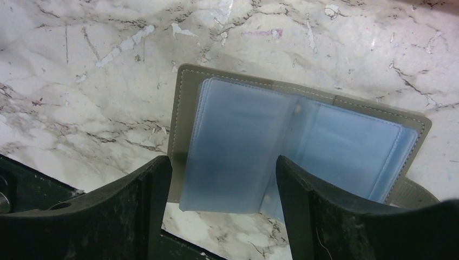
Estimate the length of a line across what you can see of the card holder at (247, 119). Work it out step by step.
True size ≈ 16.9 cm
Opposite edges: (170, 135), (408, 166)
Size in pixels = √((408 - 170)² + (166 - 135)²) = 240 px
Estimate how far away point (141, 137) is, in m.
0.197
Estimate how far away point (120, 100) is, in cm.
19.1
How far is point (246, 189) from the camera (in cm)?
16.4
